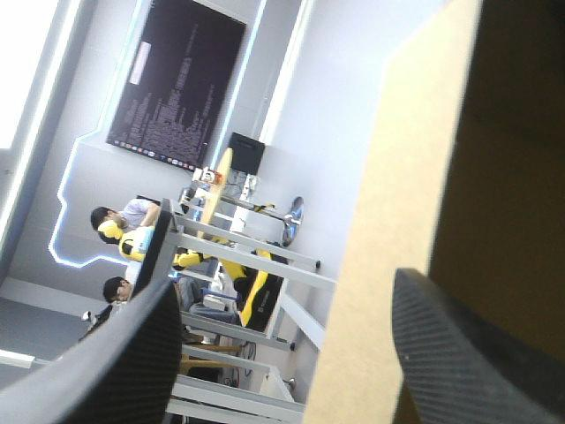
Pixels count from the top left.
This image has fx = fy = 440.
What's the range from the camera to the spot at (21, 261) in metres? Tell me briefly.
The z-distance from the camera to the spot at (21, 261) is 6.36 m.
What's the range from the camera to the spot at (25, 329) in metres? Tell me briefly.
The z-distance from the camera to the spot at (25, 329) is 5.56 m.
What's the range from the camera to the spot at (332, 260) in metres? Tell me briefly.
The z-distance from the camera to the spot at (332, 260) is 3.07 m.
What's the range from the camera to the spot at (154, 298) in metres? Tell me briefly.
The z-distance from the camera to the spot at (154, 298) is 0.10 m.
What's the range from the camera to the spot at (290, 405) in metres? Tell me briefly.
The z-distance from the camera to the spot at (290, 405) is 2.35 m.
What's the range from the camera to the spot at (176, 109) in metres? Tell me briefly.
The z-distance from the camera to the spot at (176, 109) is 7.01 m.
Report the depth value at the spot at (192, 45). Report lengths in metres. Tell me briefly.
The depth of the spot at (192, 45) is 7.12 m.
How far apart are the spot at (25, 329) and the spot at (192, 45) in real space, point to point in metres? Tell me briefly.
From the spot at (25, 329) to the spot at (192, 45) it is 4.75 m.
